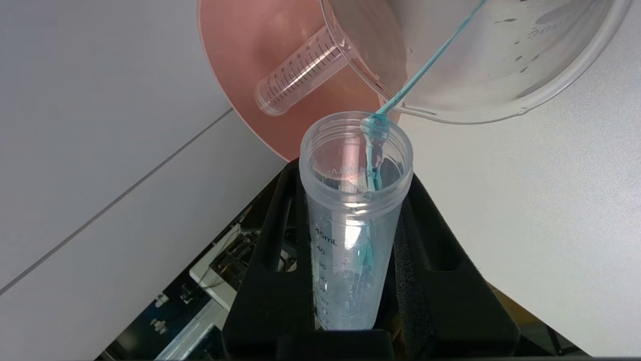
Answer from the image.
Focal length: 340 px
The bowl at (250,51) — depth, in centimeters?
Close to 26 centimeters.
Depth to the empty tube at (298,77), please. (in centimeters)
Close to 23 centimeters.
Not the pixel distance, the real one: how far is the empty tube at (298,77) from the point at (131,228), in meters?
Somewhere around 0.31 meters.
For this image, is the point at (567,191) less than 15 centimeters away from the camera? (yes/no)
no
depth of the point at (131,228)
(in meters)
I'd estimate 0.41 meters.
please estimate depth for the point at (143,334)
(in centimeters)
239 centimeters from the camera.
